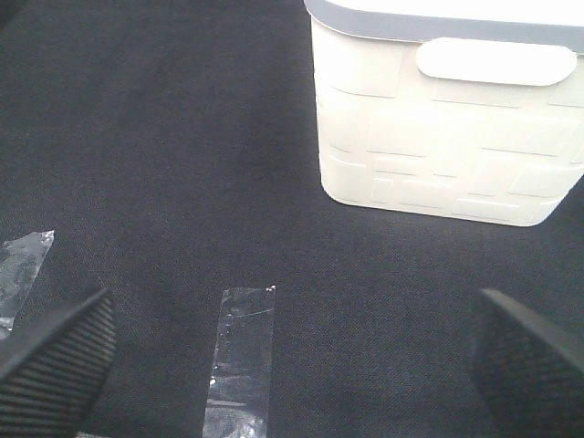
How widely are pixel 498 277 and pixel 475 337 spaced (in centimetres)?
30.7

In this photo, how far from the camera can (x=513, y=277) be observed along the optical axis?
390 mm

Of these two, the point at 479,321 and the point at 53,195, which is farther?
the point at 53,195

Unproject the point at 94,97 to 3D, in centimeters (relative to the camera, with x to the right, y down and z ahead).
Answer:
(-23.5, -12.6, 54.7)

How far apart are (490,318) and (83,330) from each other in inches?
3.61

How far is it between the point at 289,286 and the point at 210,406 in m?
0.110

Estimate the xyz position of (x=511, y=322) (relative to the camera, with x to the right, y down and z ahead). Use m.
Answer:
(0.047, 0.026, 0.099)

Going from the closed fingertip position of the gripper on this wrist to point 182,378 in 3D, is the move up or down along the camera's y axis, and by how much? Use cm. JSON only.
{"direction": "down", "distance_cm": 9.9}

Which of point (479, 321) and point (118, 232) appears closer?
point (479, 321)

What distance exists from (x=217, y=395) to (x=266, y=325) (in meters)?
0.063

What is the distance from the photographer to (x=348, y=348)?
0.354 m

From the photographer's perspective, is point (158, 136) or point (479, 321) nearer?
point (479, 321)

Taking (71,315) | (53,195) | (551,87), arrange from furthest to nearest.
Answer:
(53,195) > (551,87) > (71,315)

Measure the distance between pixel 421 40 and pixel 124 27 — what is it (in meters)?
0.509

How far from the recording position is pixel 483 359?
110 mm

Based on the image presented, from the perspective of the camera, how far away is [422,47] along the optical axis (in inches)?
10.48

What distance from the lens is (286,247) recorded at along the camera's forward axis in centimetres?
41.2

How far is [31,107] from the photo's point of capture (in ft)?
1.762

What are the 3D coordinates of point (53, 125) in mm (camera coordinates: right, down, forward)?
(-268, -87, 517)

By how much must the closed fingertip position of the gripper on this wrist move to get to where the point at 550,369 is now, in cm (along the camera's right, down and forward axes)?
(4.8, 0.0, -3.5)

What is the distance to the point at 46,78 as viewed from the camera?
1.873ft

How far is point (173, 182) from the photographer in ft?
1.520

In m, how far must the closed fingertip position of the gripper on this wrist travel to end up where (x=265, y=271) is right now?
0.279

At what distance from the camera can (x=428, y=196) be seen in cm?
39.9

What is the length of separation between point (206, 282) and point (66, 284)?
0.119m

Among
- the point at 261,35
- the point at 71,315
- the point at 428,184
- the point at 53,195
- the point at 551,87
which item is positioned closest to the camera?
the point at 71,315

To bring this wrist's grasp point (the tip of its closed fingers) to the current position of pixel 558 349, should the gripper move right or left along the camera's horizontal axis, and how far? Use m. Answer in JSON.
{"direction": "right", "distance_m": 0.050}
